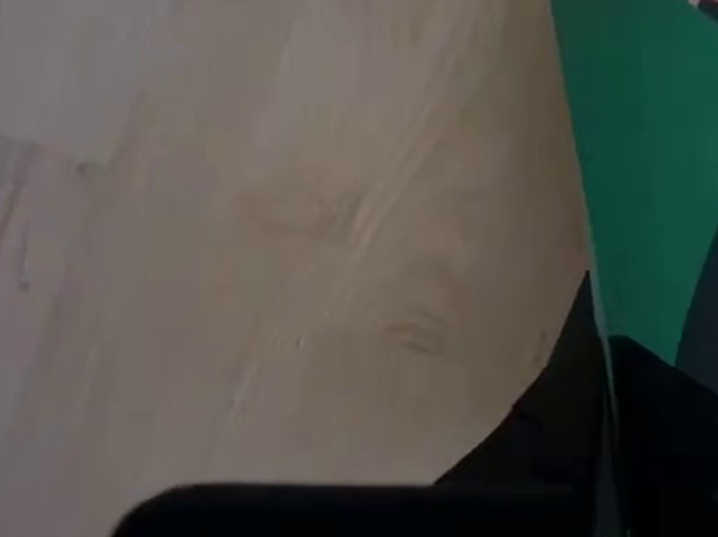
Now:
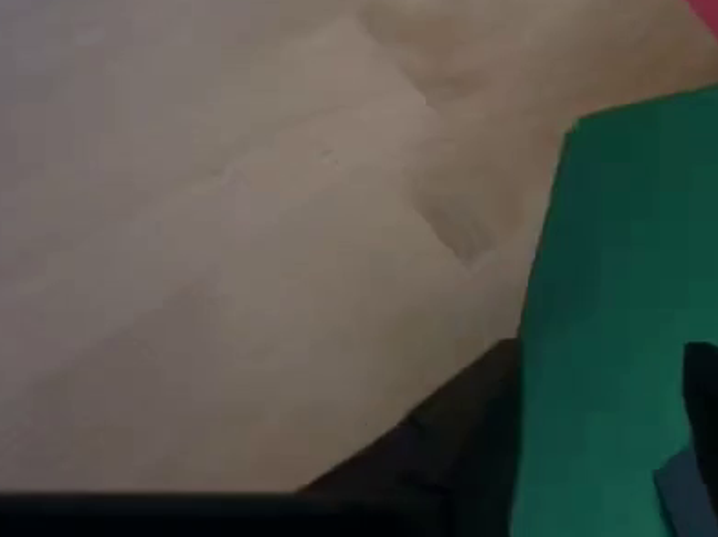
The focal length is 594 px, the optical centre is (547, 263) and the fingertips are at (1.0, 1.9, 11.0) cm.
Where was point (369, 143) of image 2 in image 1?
[314, 311]
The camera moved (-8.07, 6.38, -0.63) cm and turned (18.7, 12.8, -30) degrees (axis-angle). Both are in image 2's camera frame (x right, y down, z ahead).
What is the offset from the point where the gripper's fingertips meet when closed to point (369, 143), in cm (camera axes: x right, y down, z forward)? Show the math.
Match in image 1: (314, 311)
Lens distortion: small
Corrected for the turn = (314, 311) rotated by (-18.7, -12.8, 30) degrees = (85, 339)
Disparity in x = 85 − 369 = -284 px
Pixels from centre = 85 − 547 = -462 px
Depth = (focal length × move right − pixels from centre × move ahead) ÷ disparity = (594 × (-8.07) − (-462) × (-0.63)) ÷ (-284) = (-4793.58 − 291.06) ÷ (-284) = -5084.64 ÷ (-284) = 17.9 cm
Right of the camera = (x − centre x) × depth ÷ focal length = (369 − 547) × 17.9 ÷ 594 = -5.4 cm
Down from the camera = (y − centre y) × depth ÷ focal length = (143 − 263) × 17.9 ÷ 594 = -3.6 cm
Offset = (right, down, depth) − fingertips = (-5.4, -3.6, 17.9) − (1.0, 1.9, 11.0) = (-6.4, -5.5, 6.9) cm
Would the fingertips close on that exact spot? no
